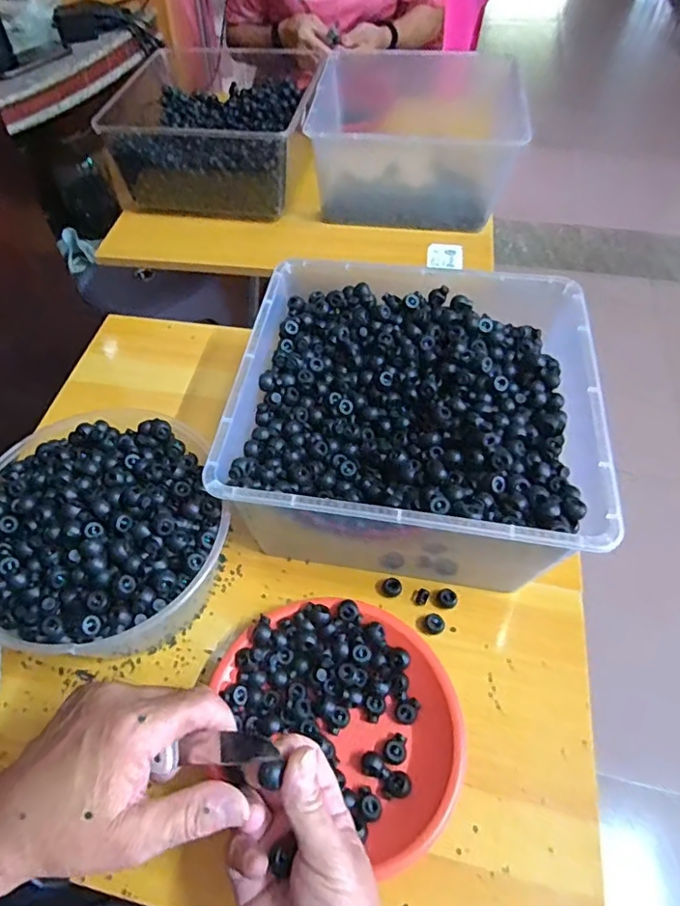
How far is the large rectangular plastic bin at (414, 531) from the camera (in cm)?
53.0
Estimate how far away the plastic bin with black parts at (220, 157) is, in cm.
89.6
